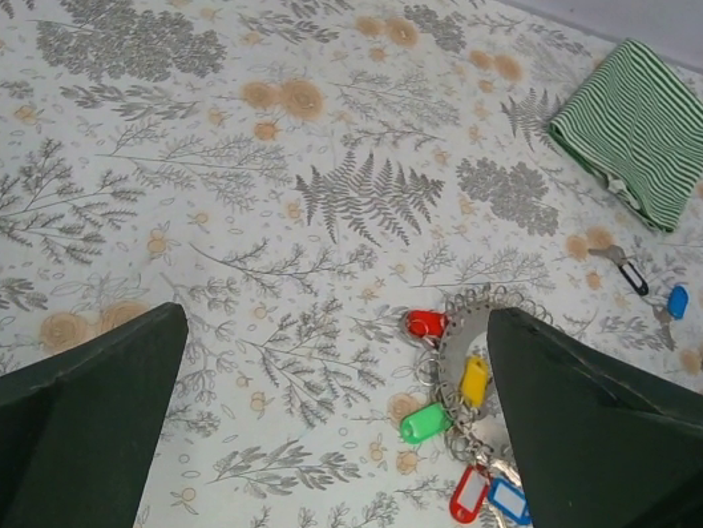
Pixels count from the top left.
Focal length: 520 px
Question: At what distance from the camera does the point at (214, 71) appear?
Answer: 463 millimetres

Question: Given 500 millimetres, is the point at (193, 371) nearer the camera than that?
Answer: yes

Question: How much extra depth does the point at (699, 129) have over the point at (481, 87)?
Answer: 122 millimetres

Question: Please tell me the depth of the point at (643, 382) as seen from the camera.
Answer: 91 millimetres

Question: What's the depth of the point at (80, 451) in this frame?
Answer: 92 millimetres

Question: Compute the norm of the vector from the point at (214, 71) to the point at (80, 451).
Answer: 432 millimetres

